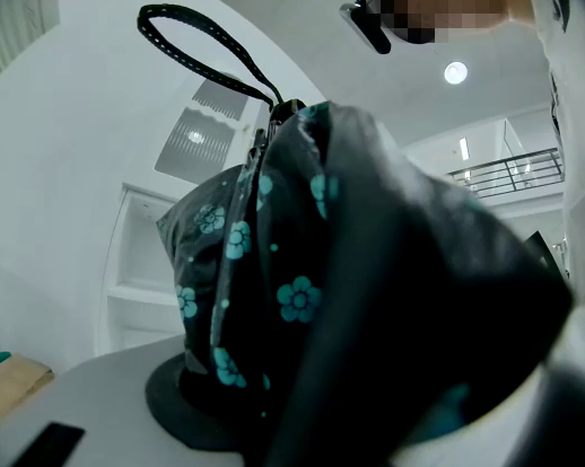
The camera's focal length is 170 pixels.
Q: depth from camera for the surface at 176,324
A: 56.2 centimeters.
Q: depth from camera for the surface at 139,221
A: 41.3 centimeters.
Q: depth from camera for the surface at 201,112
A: 50.5 centimeters.
